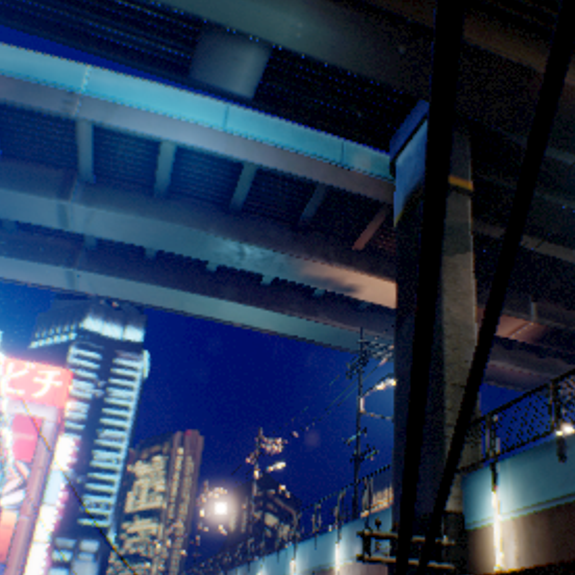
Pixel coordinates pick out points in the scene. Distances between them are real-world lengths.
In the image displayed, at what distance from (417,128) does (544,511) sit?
1500 centimetres

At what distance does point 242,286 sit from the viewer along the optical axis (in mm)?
34260

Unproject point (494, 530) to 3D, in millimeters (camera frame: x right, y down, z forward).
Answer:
(4946, 5763, 15165)

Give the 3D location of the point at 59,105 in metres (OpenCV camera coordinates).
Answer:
(-8.26, -6.62, 25.60)

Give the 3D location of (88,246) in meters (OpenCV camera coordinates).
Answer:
(-9.35, -1.84, 32.78)

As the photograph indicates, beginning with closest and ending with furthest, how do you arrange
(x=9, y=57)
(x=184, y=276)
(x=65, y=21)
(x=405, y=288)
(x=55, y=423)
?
(x=405, y=288) < (x=65, y=21) < (x=9, y=57) < (x=184, y=276) < (x=55, y=423)

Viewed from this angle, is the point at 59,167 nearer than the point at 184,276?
Yes

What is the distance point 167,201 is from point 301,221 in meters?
5.73

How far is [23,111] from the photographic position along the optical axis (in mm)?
26089

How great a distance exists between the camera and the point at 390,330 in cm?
3616

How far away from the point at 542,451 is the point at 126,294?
24149 millimetres

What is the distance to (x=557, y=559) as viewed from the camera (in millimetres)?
13146

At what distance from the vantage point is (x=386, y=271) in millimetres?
30830

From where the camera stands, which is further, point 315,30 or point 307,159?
point 307,159

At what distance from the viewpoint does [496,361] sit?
37.7m

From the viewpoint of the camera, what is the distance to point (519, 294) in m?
33.1

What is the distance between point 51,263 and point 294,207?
472 inches

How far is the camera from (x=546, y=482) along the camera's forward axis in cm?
1399

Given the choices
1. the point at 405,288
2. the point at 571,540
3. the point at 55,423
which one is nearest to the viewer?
the point at 571,540

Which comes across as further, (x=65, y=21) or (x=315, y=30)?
(x=65, y=21)

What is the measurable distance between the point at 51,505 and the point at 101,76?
1999 inches

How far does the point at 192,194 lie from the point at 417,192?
1034cm

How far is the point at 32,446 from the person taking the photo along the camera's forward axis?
64.7m
